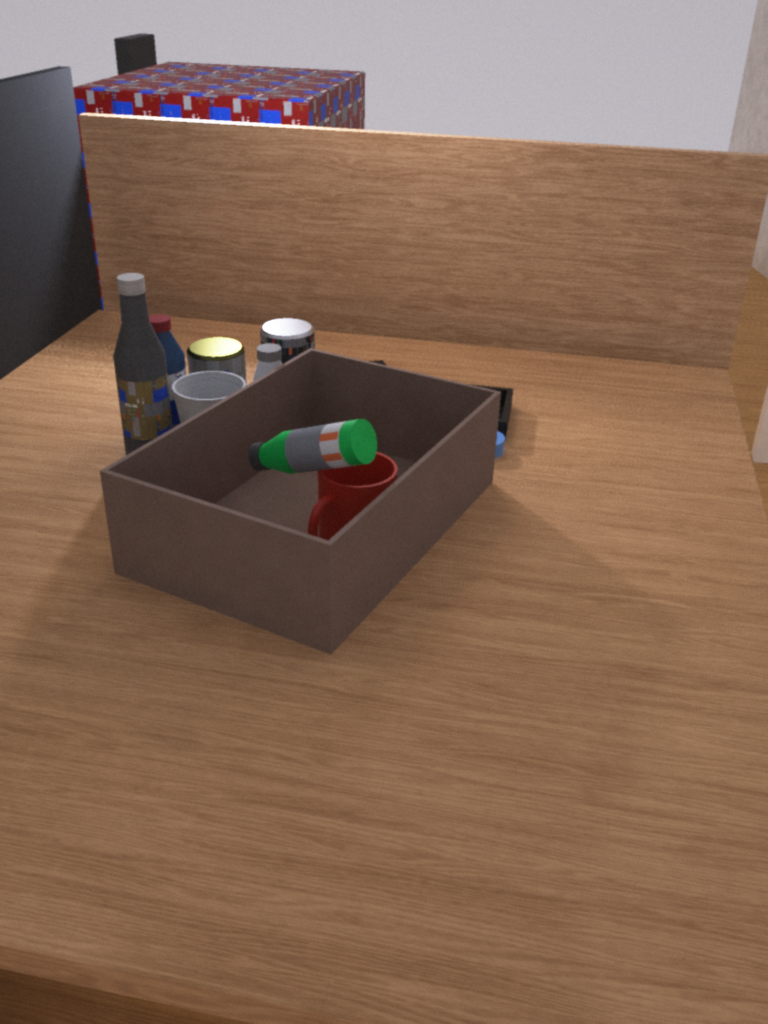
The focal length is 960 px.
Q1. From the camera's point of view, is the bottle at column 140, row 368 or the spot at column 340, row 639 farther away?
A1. bottle at column 140, row 368

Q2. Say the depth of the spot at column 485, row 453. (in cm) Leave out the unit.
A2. 112.2

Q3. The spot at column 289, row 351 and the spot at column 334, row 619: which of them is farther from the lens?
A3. spot at column 289, row 351

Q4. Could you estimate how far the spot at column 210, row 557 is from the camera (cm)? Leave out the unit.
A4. 90.6

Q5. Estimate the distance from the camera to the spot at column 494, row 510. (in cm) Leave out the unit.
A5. 111.7

